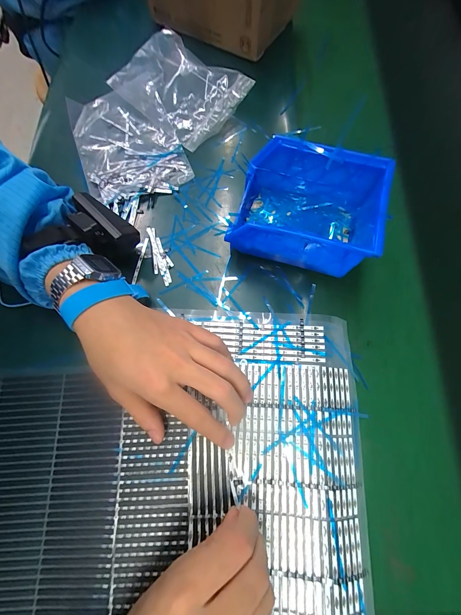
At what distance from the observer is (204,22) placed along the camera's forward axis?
1.267 ft

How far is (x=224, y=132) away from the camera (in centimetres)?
35.5

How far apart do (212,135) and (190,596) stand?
0.451 metres

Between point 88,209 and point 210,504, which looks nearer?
point 210,504

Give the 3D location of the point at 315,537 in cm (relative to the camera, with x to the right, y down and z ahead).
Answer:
(7.0, 18.9, 21.4)

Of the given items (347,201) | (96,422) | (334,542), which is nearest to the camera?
(334,542)

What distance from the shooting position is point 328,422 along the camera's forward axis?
0.786 ft

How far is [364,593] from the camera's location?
210 mm

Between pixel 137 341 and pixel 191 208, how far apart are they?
19.0 centimetres

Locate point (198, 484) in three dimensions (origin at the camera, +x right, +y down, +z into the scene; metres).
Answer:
(-0.029, 0.158, 0.232)

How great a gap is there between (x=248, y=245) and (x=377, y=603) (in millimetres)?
331

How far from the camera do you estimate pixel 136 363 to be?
206mm

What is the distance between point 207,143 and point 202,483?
0.399 m

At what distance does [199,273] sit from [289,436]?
7.52 inches

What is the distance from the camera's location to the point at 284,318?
0.276m

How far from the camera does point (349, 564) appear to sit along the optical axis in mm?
211

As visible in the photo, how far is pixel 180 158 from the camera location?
1.117 ft

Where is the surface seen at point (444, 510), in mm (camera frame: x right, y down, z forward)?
(193, 183, 234)

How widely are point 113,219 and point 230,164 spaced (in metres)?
0.175

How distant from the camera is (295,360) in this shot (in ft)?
0.853

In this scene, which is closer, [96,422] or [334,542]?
[334,542]

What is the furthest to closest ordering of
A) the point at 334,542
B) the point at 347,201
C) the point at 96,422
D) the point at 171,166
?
the point at 171,166 → the point at 347,201 → the point at 96,422 → the point at 334,542

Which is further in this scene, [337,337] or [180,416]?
[337,337]
